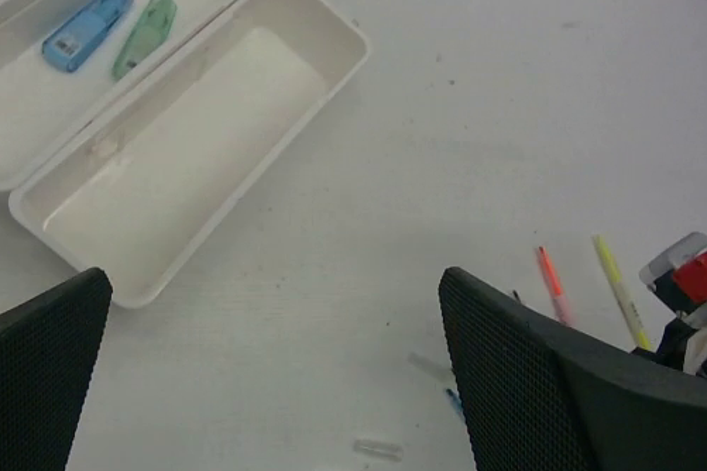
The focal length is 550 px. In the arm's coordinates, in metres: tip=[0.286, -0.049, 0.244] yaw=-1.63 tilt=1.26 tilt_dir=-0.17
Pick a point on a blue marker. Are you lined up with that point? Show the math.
Blue marker: pixel (89, 28)
Spot straight below the gripper: (158, 385)
Error right in the picture ≈ -0.076 m
Error up in the picture ≈ 0.240 m
Picture right, in the arm's axes = (cos(yaw), sin(yaw)) = (cos(-1.63), sin(-1.63)) = (-0.059, -0.998)
Picture up, in the arm's axes = (-sin(yaw), cos(yaw)) = (0.998, -0.059)
Move = error right * picture right + error up * picture up = -0.076 * (-0.059, -0.998) + 0.240 * (0.998, -0.059) = (0.244, 0.062) m
Goal = tip + move = (0.286, -0.049) + (0.244, 0.062) = (0.530, 0.013) m
Distance to move = sqrt(0.244^2 + 0.062^2) = 0.252 m
Lined up (within 0.02 m)? 0.252 >= 0.02, so no
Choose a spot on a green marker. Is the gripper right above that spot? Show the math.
Green marker: pixel (144, 35)
Spot straight below the gripper: (158, 385)
Error right in the picture ≈ -0.038 m
Error up in the picture ≈ 0.243 m
Picture right, in the arm's axes = (cos(yaw), sin(yaw)) = (cos(-1.63), sin(-1.63)) = (-0.059, -0.998)
Picture up, in the arm's axes = (-sin(yaw), cos(yaw)) = (0.998, -0.059)
Move = error right * picture right + error up * picture up = -0.038 * (-0.059, -0.998) + 0.243 * (0.998, -0.059) = (0.245, 0.024) m
Goal = tip + move = (0.286, -0.049) + (0.245, 0.024) = (0.531, -0.025) m
Distance to move = sqrt(0.245^2 + 0.024^2) = 0.246 m
Lined up (within 0.02 m)? 0.246 >= 0.02, so no
